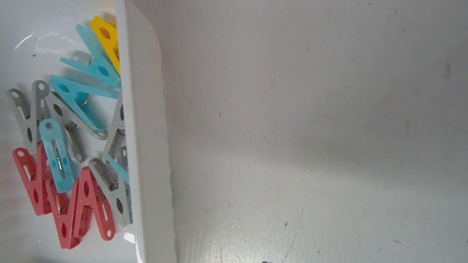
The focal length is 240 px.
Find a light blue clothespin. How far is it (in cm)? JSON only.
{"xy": [50, 128], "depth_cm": 17.9}
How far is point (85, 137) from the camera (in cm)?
18.6
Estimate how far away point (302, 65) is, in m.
0.162
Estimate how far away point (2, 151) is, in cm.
19.9
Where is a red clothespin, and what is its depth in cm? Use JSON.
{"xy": [38, 173], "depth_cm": 18.8}
